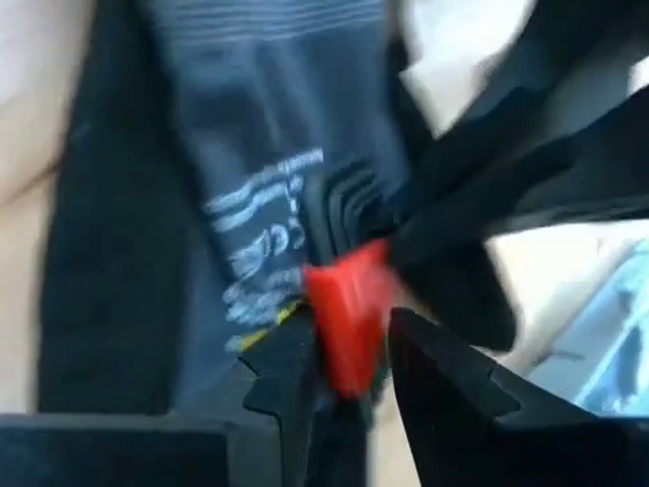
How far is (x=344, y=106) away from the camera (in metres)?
0.11

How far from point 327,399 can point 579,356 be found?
0.12m

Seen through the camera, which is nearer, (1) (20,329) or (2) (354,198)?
(1) (20,329)

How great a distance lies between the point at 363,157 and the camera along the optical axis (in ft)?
0.37

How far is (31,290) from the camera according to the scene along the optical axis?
0.243 feet

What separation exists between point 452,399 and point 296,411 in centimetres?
2.5

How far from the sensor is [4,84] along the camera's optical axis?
0.227ft

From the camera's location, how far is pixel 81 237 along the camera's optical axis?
7.8 cm

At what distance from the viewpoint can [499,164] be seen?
0.10 metres

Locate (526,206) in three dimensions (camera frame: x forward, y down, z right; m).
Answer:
(0.095, -0.008, 0.043)

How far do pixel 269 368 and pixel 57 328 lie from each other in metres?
0.04

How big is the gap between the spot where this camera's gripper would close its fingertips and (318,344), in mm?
17

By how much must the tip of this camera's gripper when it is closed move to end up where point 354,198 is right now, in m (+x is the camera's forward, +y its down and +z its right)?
(0.001, -0.031, 0.001)

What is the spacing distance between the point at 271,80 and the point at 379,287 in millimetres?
55

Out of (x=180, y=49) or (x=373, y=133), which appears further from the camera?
(x=373, y=133)

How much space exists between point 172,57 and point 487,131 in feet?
0.23

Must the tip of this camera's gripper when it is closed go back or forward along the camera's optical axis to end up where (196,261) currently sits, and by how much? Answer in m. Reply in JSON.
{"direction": "back", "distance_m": 0.021}

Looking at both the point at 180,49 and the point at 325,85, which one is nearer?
the point at 180,49

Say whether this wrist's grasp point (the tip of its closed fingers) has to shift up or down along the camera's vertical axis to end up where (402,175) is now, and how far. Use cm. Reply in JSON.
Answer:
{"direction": "up", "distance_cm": 3.9}

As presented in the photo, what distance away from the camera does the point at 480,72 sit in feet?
0.48

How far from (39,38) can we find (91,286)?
0.04 m

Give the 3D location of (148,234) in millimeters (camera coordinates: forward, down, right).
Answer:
(84, -2, -34)

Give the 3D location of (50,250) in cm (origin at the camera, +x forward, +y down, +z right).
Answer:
(7.5, 0.1, -4.8)

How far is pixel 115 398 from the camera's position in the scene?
8.2cm

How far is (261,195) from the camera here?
95 mm
